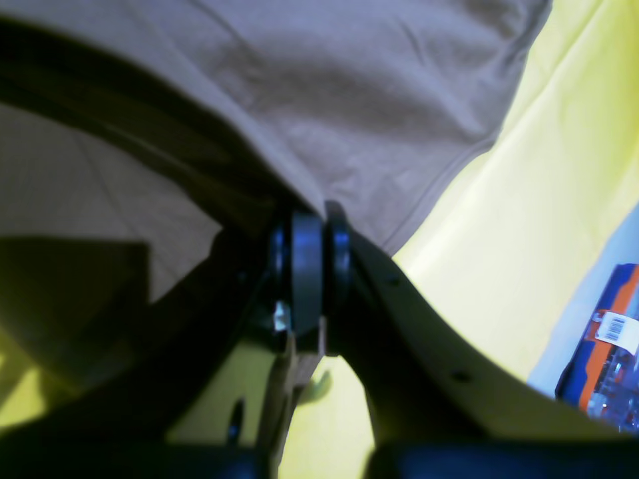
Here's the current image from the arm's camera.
Question: what depth is the orange-and-blue package at column 610, row 332 at
a. 19.8 centimetres
b. 13.9 centimetres
c. 28.3 centimetres
d. 40.4 centimetres
Answer: d

Question: Is the yellow cloth at column 526, row 219 less than 41 centimetres away from where the picture was taken?
a. No
b. Yes
Answer: b

Question: Could you work out the distance between the orange-and-blue package at column 610, row 332 and the yellow cloth at column 526, row 219?
a. 23.1 centimetres
b. 50.7 centimetres
Answer: a

Question: Identify the one closer to the camera: pixel column 558, row 320 or pixel column 25, row 192.
a. pixel column 25, row 192
b. pixel column 558, row 320
Answer: a

Question: Pixel column 82, row 366 is how far from the camera?
a. 6.4 centimetres
b. 11.7 centimetres
c. 3.6 centimetres
Answer: b

Question: When you look at this photo, can you tell me which of the two, pixel column 530, row 355 or pixel column 30, row 410, is positioned farther away from the camera that took it?
a. pixel column 530, row 355
b. pixel column 30, row 410
Answer: a

